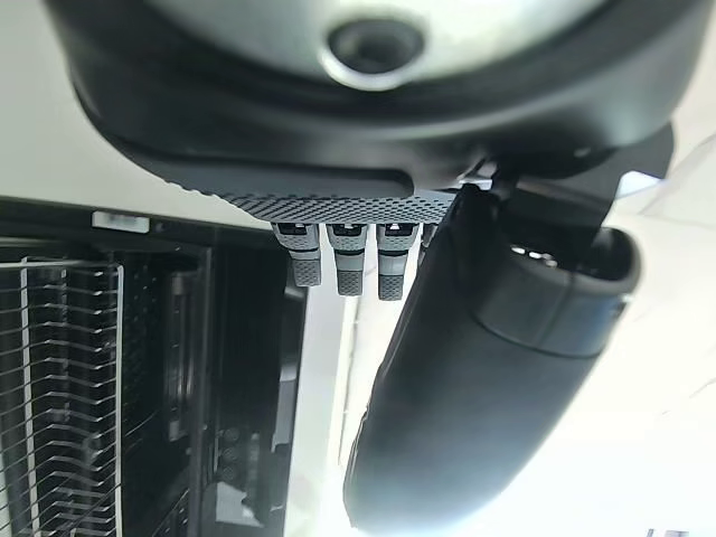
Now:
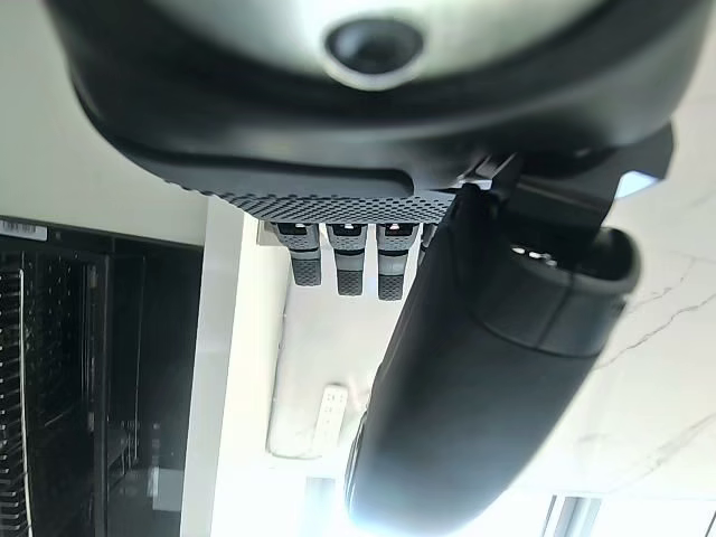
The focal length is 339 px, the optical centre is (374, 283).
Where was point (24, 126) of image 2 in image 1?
hidden
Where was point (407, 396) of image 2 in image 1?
on the gripper
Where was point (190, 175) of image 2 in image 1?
on the gripper
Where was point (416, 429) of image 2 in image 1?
on the gripper
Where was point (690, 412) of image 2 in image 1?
out of view
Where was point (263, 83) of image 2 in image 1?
on the gripper
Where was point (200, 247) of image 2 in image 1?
hidden
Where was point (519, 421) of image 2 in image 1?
on the gripper
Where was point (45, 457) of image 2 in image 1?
[138, 469]
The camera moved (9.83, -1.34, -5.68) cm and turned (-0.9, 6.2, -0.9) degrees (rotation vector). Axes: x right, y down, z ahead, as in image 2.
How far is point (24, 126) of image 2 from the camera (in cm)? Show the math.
Match in image 1: hidden, so can't triangulate
Depth by eye ≈ 35.1 cm
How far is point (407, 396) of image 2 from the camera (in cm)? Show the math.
Match in image 1: it moves with the camera, so can't triangulate
Depth by eye ≈ 7.5 cm
